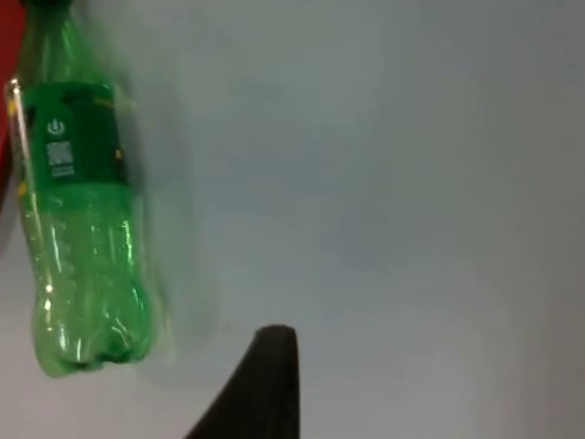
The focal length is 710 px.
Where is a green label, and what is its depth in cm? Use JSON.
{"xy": [70, 117], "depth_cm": 40.2}
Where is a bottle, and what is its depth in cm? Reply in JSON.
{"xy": [91, 313], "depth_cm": 38.6}
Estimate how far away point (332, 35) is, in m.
0.446
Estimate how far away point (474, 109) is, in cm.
42.1
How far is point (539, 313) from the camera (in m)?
0.392
